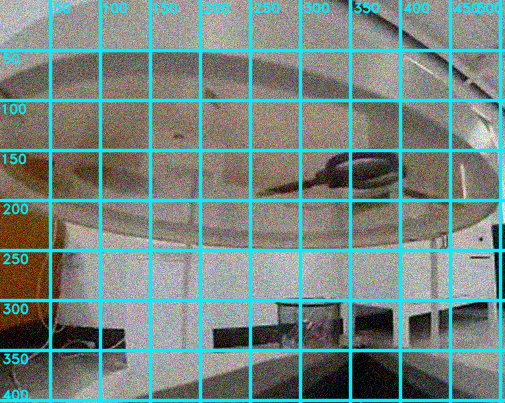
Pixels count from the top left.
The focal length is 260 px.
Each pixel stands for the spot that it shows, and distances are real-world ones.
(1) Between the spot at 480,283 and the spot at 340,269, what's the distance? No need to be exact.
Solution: Just about 92 cm.
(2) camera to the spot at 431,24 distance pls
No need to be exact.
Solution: Close to 208 cm.
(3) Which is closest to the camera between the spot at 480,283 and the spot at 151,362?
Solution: The spot at 151,362 is nearer the lens.
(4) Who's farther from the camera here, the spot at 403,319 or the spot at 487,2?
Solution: The spot at 487,2 is the farther one.
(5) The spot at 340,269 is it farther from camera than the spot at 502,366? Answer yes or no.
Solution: Yes
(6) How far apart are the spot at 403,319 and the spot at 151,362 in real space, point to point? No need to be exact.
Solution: Somewhere around 104 cm.
